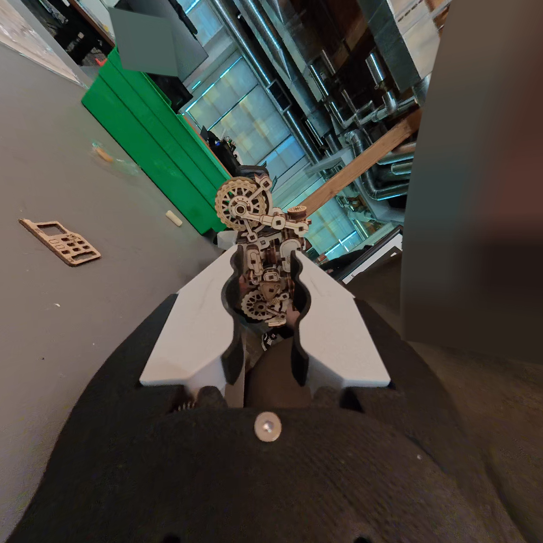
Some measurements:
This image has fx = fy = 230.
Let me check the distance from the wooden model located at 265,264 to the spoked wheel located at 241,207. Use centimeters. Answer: Roughly 4 centimeters
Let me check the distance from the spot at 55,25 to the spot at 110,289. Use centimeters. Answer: Roughly 479 centimeters
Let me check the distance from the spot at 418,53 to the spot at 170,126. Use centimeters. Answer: Roughly 270 centimeters
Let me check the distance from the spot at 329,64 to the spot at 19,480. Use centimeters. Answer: Roughly 480 centimeters
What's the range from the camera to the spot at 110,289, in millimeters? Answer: Roughly 164 millimeters
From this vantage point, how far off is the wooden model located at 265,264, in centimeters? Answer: Roughly 17 centimeters
